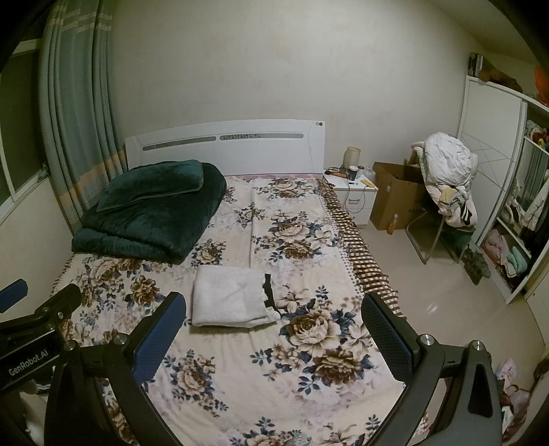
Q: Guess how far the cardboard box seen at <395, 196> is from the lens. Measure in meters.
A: Somewhere near 1.710m.
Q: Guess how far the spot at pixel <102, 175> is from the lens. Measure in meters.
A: Somewhere near 1.302m.
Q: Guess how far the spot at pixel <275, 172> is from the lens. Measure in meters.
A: Somewhere near 1.805m.
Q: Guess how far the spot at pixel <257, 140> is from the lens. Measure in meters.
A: Somewhere near 1.660m.
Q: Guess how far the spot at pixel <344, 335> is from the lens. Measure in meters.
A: Somewhere near 0.659m.
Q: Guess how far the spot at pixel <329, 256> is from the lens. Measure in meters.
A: Somewhere near 0.975m.
